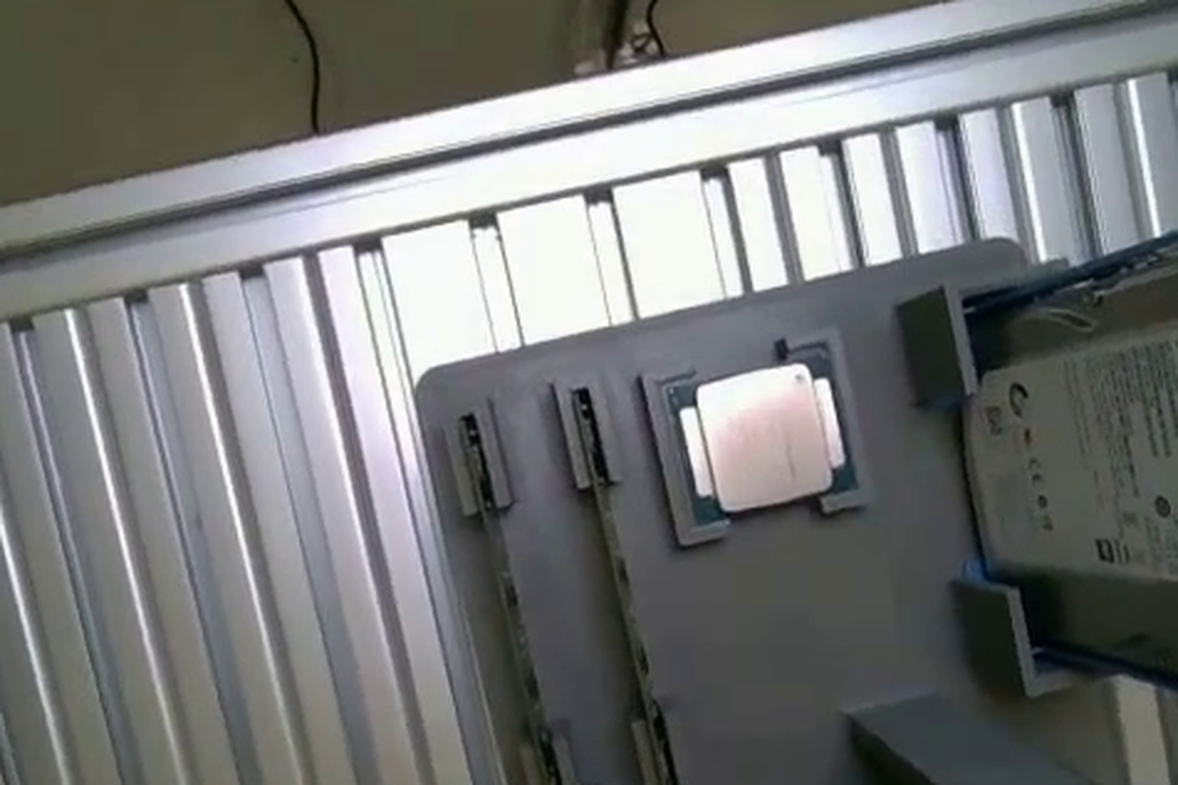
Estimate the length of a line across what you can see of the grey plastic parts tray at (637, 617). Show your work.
Real span ≈ 17.0 cm
Edge pixels: (481, 664), (973, 551)
Span in the image = √((973 - 481)² + (664 - 551)²) = 505 px
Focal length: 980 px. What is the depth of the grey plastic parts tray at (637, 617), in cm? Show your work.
Distance from the camera = focal length · real span / span in the image = 980 · 17.0 / 505 = 33.0 cm
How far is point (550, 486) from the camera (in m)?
0.323
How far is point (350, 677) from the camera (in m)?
0.335
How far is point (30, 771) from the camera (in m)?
0.336
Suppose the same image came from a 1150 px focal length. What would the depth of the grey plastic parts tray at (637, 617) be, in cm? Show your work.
Distance from the camera = focal length · real span / span in the image = 1150 · 17.0 / 505 = 38.7 cm
